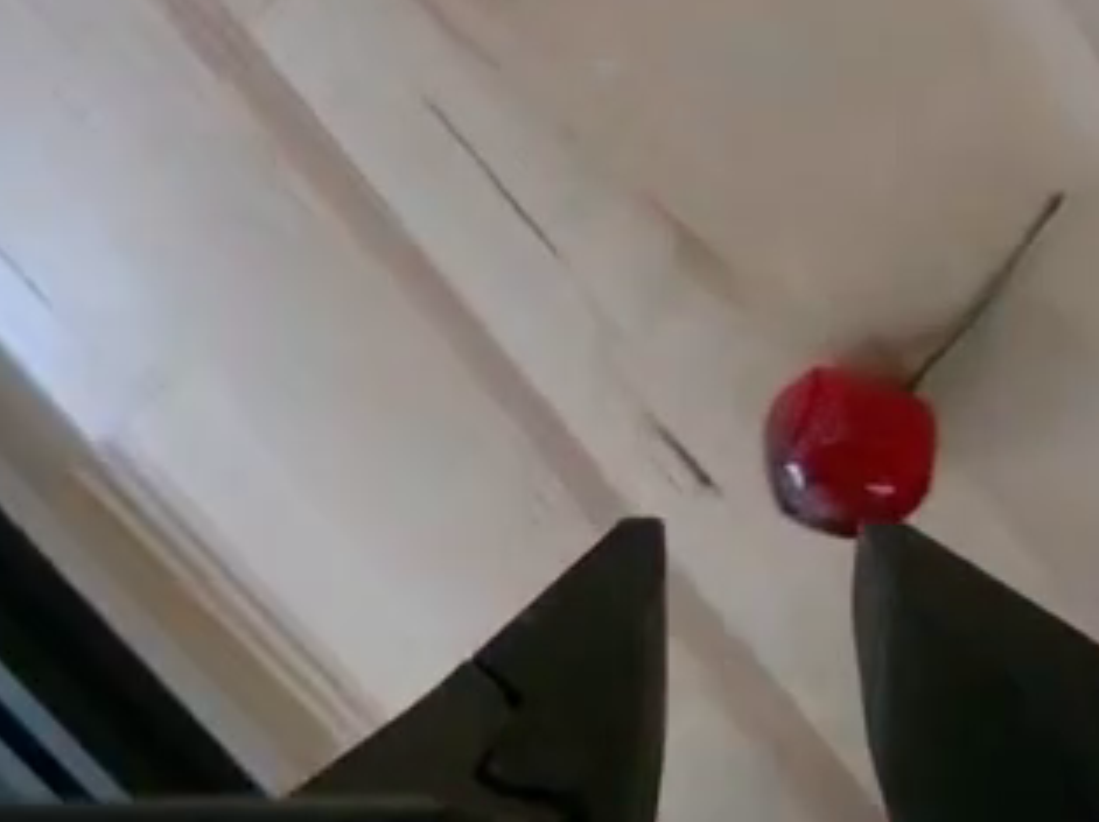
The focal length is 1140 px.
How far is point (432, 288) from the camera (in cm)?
16.9
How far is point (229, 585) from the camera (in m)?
0.196
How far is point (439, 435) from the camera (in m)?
0.178
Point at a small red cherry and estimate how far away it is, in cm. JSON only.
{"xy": [852, 445], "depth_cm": 14.6}
